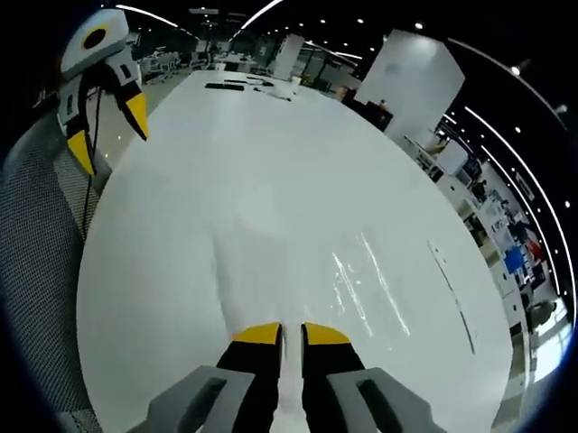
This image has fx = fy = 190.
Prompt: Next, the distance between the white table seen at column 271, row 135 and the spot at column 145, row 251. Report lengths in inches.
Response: Estimated: 13.6 inches.

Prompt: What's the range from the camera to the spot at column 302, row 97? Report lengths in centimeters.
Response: Roughly 84.3 centimeters from the viewpoint.

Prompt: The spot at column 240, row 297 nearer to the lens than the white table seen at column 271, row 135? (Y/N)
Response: Y

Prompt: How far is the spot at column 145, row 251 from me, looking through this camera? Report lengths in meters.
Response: The camera is 0.152 meters from the spot at column 145, row 251.

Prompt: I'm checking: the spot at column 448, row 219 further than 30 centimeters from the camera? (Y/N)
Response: Y

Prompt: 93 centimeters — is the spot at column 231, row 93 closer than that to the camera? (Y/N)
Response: Y

